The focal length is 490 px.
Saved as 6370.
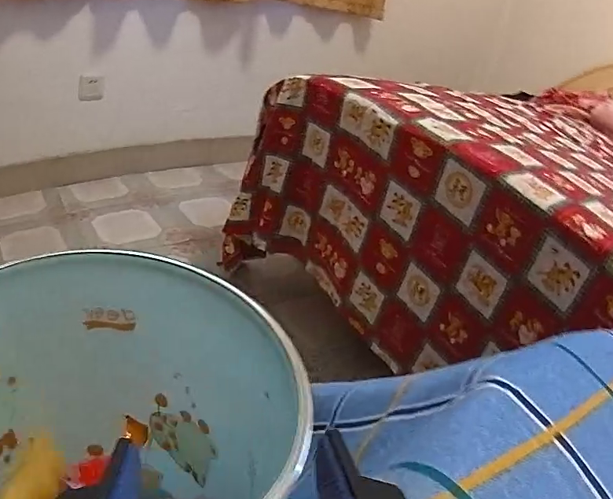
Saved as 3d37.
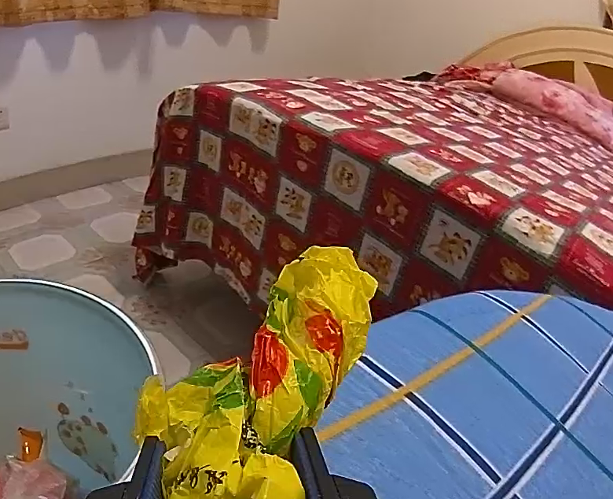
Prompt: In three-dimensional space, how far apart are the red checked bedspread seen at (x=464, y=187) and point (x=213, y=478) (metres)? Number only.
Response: 0.65

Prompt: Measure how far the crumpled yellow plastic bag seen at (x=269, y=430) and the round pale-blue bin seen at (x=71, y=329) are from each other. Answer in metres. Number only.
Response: 0.25

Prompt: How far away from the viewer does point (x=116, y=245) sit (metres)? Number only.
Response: 1.45

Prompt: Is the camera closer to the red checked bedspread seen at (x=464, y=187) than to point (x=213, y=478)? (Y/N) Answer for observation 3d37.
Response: N

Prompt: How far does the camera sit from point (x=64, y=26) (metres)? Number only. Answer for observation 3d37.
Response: 1.42

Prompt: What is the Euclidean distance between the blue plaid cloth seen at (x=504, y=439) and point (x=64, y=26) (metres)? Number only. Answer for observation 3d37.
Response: 1.75

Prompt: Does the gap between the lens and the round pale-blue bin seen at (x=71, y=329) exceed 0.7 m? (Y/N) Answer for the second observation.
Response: N

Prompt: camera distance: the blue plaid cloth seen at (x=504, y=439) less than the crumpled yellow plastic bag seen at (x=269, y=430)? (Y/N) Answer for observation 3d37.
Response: N

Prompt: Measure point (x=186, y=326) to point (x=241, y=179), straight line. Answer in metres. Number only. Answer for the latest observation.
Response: 0.44

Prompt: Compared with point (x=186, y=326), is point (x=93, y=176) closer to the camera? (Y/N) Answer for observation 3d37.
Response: N

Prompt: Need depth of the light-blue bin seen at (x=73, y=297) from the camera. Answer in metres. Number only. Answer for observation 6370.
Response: 0.29

